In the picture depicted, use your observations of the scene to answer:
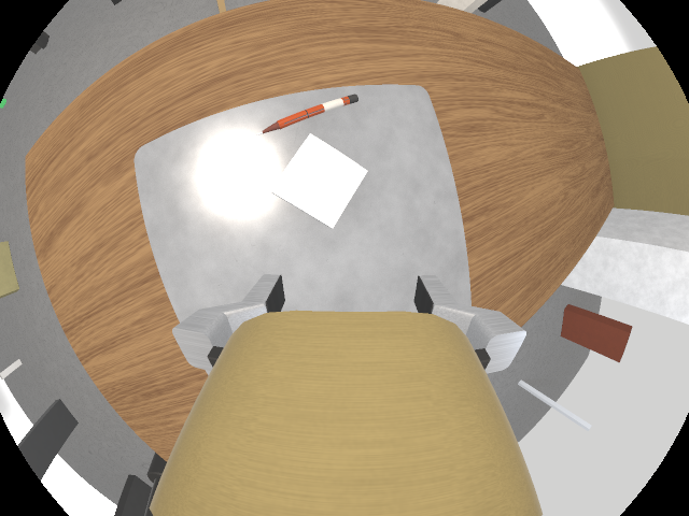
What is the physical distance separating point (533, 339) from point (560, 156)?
2.16 m

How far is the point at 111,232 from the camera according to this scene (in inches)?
6.14

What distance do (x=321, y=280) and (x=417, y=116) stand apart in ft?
0.68

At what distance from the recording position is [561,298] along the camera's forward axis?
1.73 metres

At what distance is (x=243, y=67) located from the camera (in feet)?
0.55

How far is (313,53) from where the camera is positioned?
181 millimetres

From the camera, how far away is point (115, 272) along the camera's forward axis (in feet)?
0.53

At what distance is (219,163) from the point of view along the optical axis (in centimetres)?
18.0

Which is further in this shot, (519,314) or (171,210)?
(519,314)

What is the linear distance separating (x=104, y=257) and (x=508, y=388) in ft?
9.06

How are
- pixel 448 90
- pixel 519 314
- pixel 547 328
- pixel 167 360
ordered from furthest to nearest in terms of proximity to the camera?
pixel 547 328, pixel 519 314, pixel 448 90, pixel 167 360

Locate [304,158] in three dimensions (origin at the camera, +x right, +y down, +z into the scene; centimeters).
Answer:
(-3.6, -8.8, 19.2)

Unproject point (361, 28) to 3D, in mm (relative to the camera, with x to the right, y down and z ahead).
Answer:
(20, -277, 186)

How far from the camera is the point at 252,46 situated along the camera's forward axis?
0.534ft

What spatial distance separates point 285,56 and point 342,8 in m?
0.12

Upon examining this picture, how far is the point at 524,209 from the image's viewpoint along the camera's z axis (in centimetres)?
28.7

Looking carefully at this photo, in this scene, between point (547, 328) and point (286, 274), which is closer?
point (286, 274)
